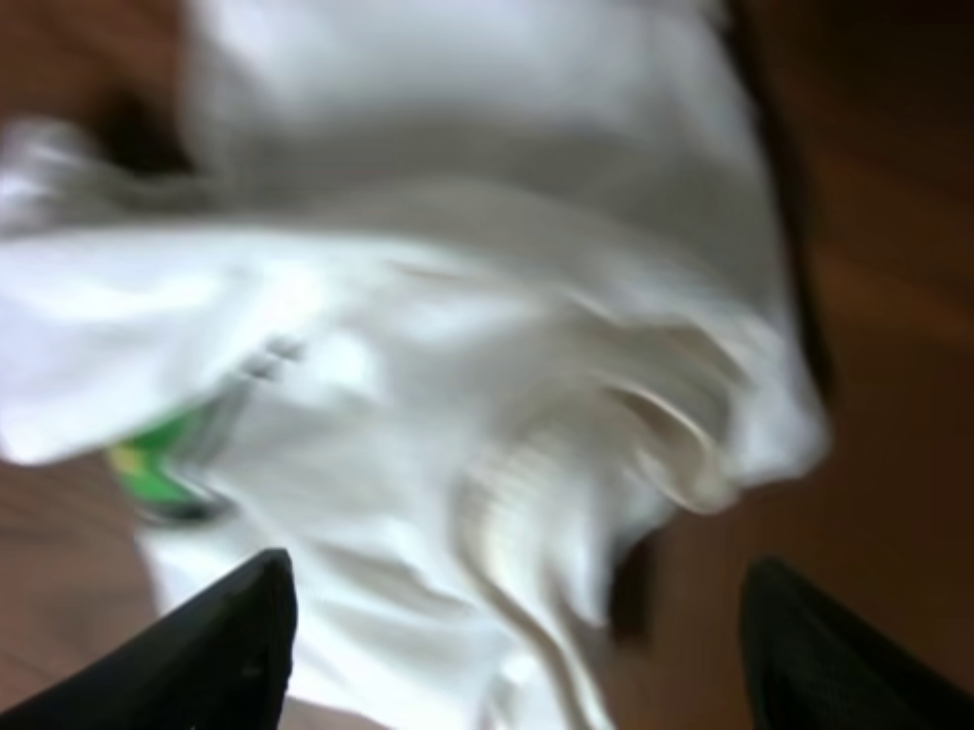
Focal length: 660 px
TCP move to the white fabric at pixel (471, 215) (L/R, U/D, F/B) ... Left: 1.3cm, up: 3.3cm, forward: 10.7cm
